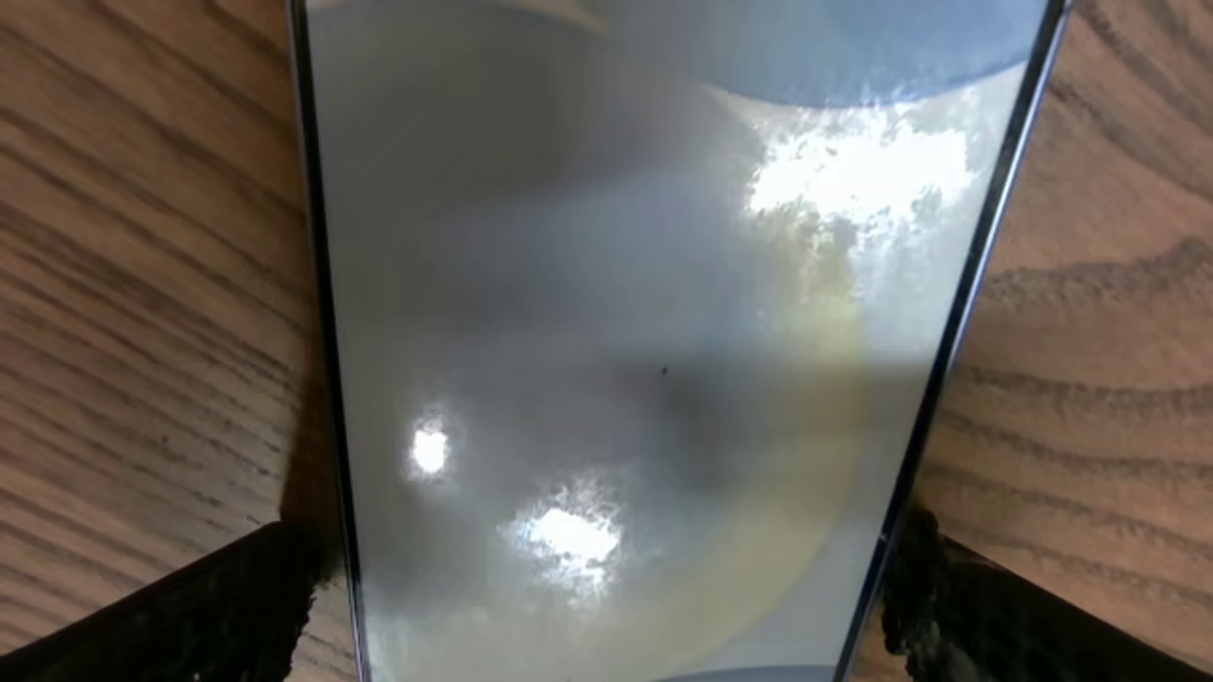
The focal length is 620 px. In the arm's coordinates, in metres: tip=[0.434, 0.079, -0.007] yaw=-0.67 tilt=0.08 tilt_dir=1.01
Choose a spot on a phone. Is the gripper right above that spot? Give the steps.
Phone: pixel (658, 196)
Spot straight below the gripper: (602, 559)
Gap right in the image ≈ 0.006 m
Gap up in the image ≈ 0.057 m
Image right, in the arm's axes = (cos(yaw), sin(yaw)) = (cos(-0.67), sin(-0.67)) = (0.784, -0.621)
Image up, in the arm's axes = (-sin(yaw), cos(yaw)) = (0.621, 0.784)
Move = gap right × image right + gap up × image up = 0.006 × (0.784, -0.621) + 0.057 × (0.621, 0.784) = (0.040, 0.041) m
New position = tip + move = (0.434, 0.079) + (0.040, 0.041) = (0.474, 0.120) m
Distance to move = √(0.040² + 0.041²) = 0.057 m
Lined up (within 0.02 m)? 0.057 ≥ 0.02, so no
